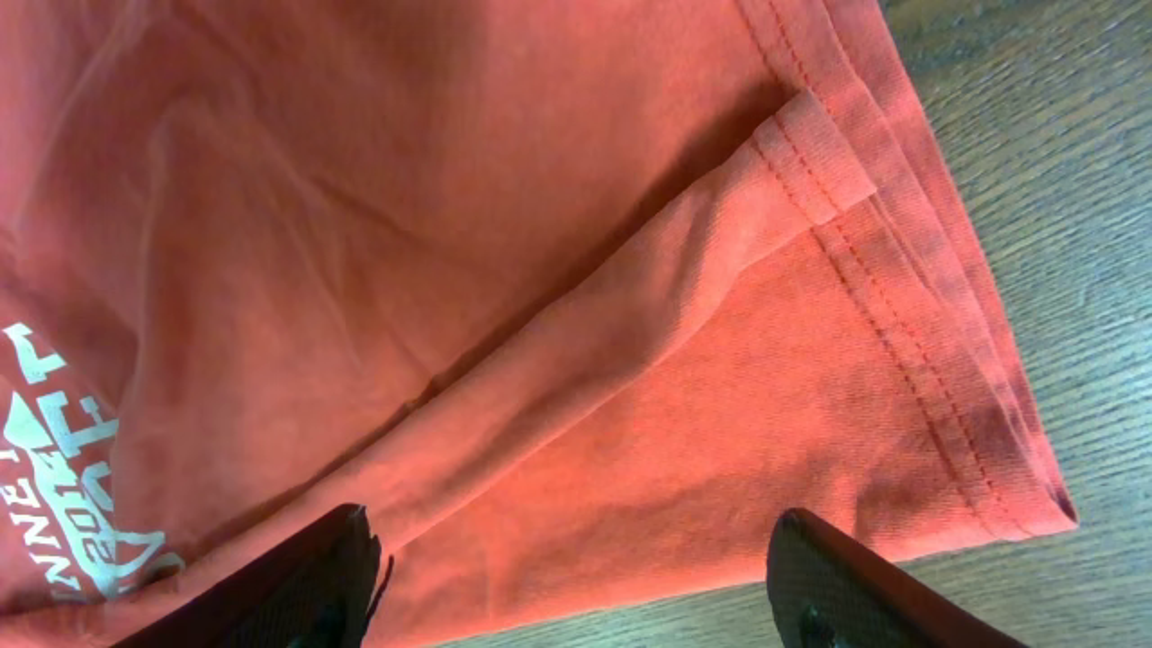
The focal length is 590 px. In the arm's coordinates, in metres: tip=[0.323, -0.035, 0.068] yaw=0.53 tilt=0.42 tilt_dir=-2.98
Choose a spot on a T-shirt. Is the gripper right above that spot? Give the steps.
T-shirt: pixel (506, 269)
Spot straight below the gripper: (679, 376)
Offset right in the image ≈ -0.054 m
Offset up in the image ≈ 0.027 m
Image right, in the arm's axes = (cos(yaw), sin(yaw)) = (cos(0.53), sin(0.53)) = (0.863, 0.506)
Image up, in the arm's axes = (-sin(yaw), cos(yaw)) = (-0.506, 0.863)
Move = offset right × image right + offset up × image up = -0.054 × (0.863, 0.506) + 0.027 × (-0.506, 0.863) = (-0.060, -0.004) m
New position = tip + move = (0.323, -0.035) + (-0.060, -0.004) = (0.263, -0.039) m
Length of the move = √((-0.060)² + (-0.004)²) = 0.060 m
Lined up (within 0.02 m)? 0.060 ≥ 0.02, so no
